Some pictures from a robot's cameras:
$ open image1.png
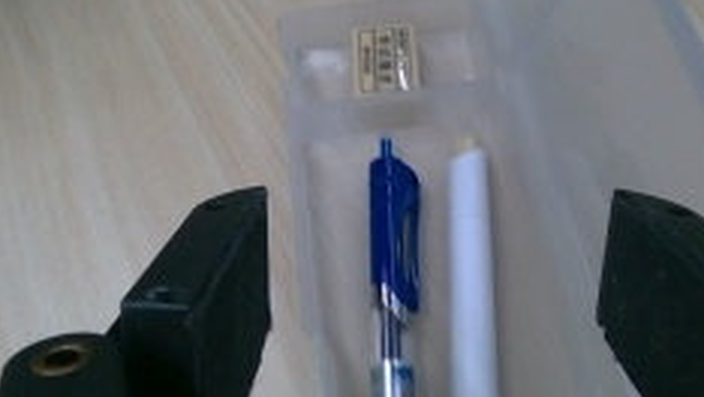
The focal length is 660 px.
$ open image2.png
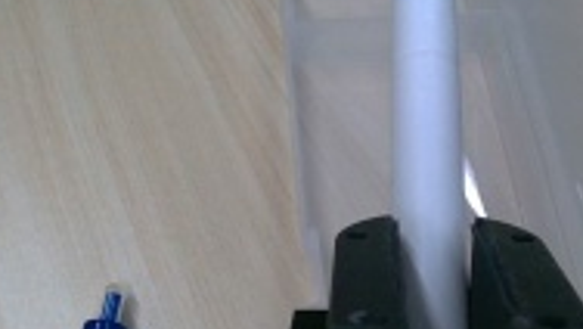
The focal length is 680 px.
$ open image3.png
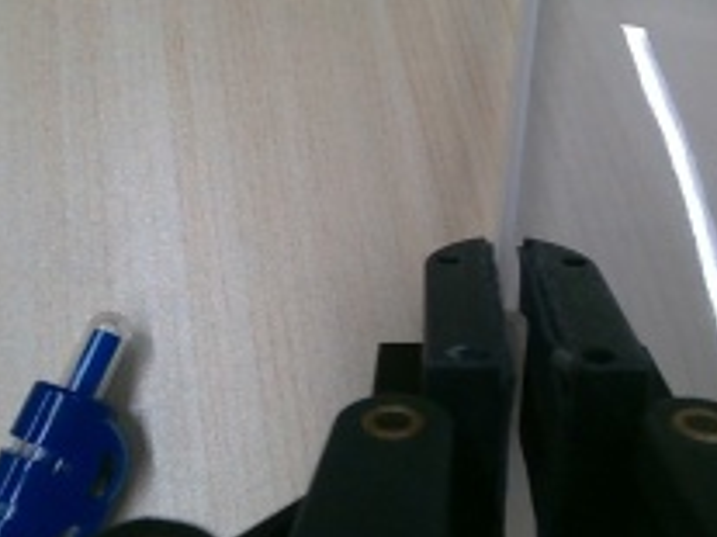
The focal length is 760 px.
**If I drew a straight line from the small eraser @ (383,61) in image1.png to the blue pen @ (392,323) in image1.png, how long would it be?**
93 mm

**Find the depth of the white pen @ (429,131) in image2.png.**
93 mm

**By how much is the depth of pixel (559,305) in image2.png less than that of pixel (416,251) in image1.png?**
130 mm

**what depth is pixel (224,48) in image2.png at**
242 mm

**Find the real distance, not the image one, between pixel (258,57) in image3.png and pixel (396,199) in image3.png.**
35 mm

